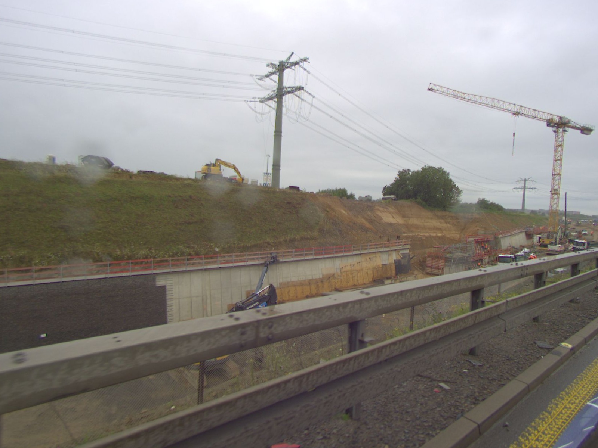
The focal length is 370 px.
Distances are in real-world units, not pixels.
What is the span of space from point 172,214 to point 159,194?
14.2 ft

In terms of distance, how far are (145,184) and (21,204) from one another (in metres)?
14.6

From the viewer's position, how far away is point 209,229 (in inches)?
1906

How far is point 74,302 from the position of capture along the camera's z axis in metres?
32.7

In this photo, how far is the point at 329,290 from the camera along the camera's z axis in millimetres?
52152

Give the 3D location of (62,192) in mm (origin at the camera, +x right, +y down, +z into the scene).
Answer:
(-27279, -3454, 42909)

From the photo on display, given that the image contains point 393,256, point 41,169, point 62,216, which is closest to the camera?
point 62,216

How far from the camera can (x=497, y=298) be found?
2239 cm

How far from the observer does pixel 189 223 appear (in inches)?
1883

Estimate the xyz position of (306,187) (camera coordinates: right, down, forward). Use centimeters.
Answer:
(146, -665, 7040)

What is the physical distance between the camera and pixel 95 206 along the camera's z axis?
4323 cm

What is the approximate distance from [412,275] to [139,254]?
4423cm

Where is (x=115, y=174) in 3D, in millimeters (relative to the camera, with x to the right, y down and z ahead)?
(-26451, -6890, 53582)

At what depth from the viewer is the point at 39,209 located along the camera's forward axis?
39671mm

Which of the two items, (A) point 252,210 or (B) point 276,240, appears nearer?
(B) point 276,240

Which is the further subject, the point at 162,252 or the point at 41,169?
the point at 41,169

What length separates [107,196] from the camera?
45.5 metres

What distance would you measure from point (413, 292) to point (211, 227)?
2897 cm

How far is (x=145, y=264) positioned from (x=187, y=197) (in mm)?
17061

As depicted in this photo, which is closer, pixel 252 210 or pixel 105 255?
pixel 105 255

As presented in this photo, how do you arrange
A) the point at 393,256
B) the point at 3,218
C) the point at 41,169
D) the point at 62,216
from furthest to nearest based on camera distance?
the point at 393,256 > the point at 41,169 > the point at 62,216 > the point at 3,218

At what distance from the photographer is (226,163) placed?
220 ft

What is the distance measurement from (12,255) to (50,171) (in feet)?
61.5
